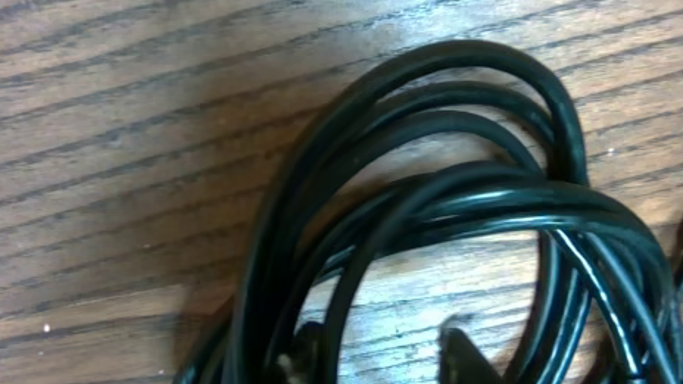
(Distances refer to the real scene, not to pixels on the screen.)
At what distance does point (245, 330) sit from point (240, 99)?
4.8cm

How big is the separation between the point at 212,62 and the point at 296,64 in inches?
0.67

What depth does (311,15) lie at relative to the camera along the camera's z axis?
0.099 metres

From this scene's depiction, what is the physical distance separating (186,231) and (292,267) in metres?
0.025

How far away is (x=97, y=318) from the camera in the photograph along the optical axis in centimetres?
11.3

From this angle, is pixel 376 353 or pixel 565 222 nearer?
pixel 565 222

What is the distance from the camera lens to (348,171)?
0.103 meters

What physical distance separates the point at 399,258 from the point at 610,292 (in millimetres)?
51

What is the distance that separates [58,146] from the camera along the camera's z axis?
0.104 metres

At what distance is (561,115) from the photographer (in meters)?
0.102

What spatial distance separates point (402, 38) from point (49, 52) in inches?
2.79

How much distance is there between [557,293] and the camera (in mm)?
113

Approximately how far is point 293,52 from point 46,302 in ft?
0.253

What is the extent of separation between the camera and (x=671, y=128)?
108 mm

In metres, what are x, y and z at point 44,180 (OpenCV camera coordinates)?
(-0.061, -0.003, 0.105)

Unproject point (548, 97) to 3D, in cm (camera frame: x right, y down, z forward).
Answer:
(4.6, -2.1, 10.2)

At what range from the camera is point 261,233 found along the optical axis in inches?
4.03

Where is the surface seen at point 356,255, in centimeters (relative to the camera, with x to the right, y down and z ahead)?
(0.3, 1.3, 9.8)

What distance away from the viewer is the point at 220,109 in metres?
0.103
